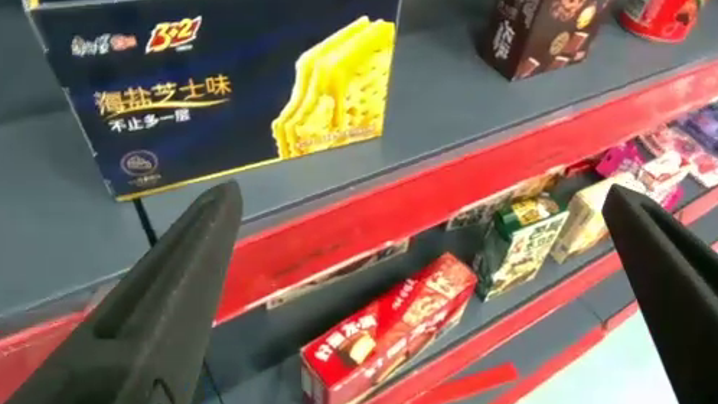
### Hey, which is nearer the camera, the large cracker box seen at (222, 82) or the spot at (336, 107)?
The large cracker box seen at (222, 82) is closer to the camera.

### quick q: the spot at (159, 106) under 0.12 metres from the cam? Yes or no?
No.

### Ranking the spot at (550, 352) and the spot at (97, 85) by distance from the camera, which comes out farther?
The spot at (550, 352) is more distant.

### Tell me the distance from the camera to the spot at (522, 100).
That's 0.339 metres.

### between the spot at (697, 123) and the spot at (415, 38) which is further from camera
That would be the spot at (697, 123).

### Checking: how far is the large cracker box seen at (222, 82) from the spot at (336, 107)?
Around 0.064 metres.

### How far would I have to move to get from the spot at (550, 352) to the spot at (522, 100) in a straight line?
I'd say 0.816 metres.

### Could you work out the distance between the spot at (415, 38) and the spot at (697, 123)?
Just about 0.879 metres.

